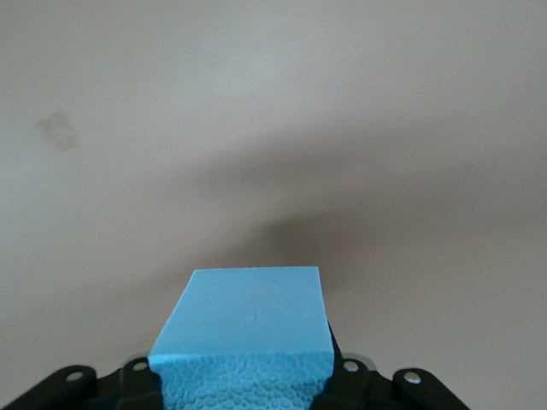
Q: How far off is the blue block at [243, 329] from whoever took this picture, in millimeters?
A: Looks like 116 millimeters.
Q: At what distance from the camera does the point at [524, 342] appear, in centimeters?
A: Roughly 32.3 centimeters.
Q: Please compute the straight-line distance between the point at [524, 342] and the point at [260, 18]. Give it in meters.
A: The distance is about 0.381 meters.
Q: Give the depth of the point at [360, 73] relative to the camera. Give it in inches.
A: Roughly 9.9 inches from the viewpoint.
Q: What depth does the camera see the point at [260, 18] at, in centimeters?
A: About 23.9 centimeters from the camera.
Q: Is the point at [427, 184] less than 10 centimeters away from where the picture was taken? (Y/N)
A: N
